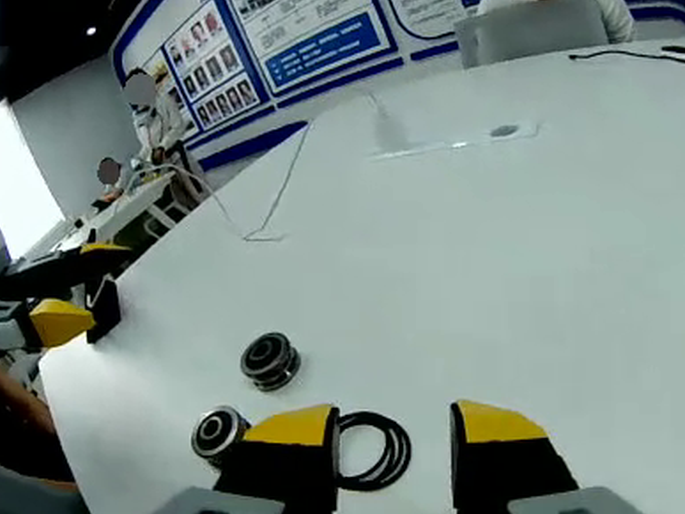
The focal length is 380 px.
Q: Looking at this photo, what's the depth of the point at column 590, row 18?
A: 0.677 metres
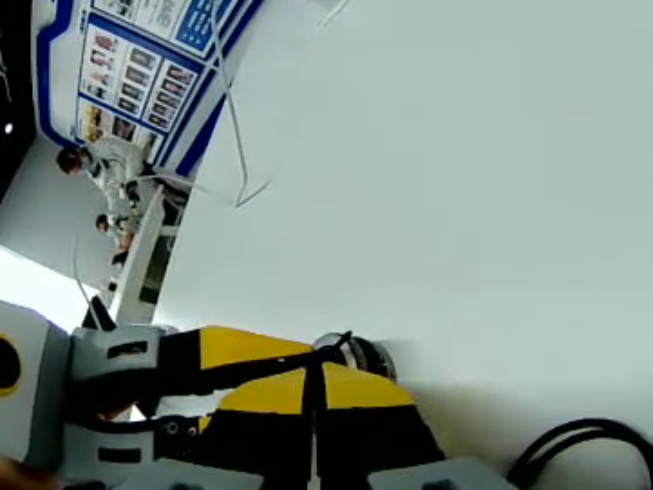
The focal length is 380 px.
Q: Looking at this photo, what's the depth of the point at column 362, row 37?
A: 0.282 metres
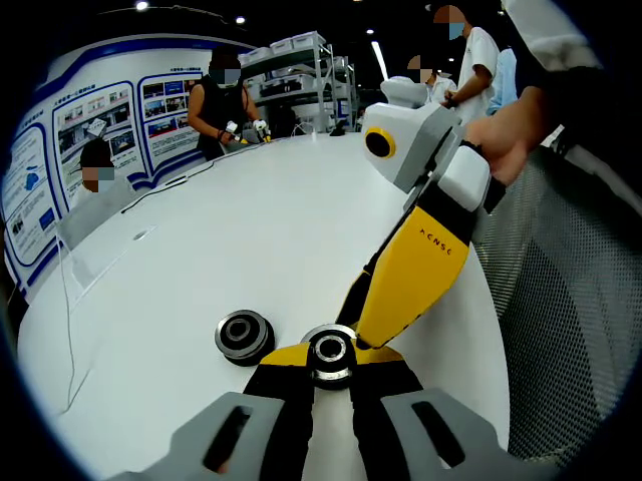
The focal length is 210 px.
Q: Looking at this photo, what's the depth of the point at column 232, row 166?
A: 0.745 metres
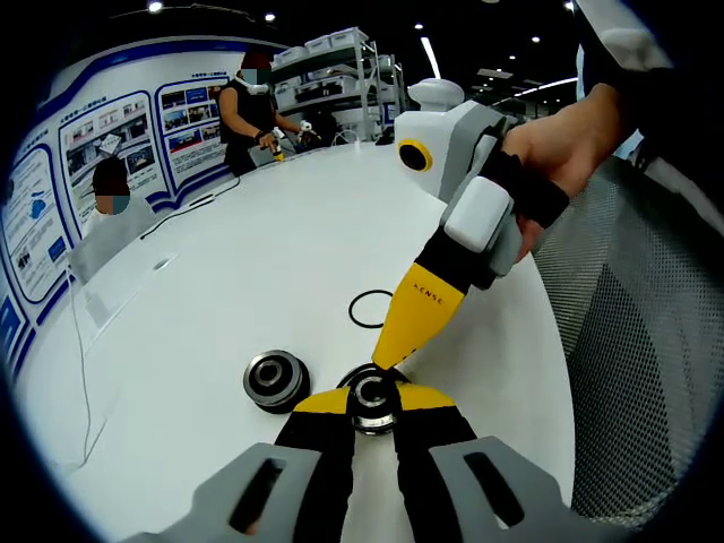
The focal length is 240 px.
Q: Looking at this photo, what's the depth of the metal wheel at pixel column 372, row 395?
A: 0.120 metres
